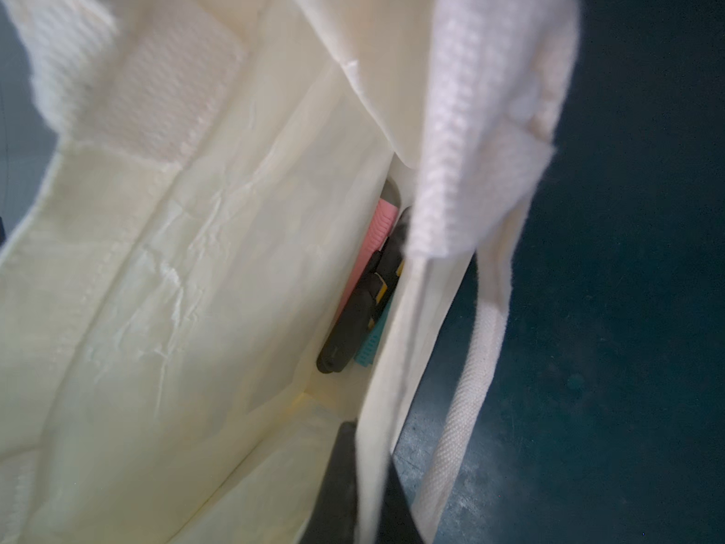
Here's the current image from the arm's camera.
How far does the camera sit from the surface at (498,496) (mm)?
Estimated at 307 mm.
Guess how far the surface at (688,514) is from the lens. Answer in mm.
The depth is 263 mm.
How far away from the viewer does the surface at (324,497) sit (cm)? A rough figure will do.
About 7 cm from the camera.
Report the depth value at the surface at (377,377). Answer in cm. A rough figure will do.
I'd say 9 cm.
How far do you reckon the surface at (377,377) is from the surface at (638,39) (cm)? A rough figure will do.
40 cm
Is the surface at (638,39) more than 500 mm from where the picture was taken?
Nope
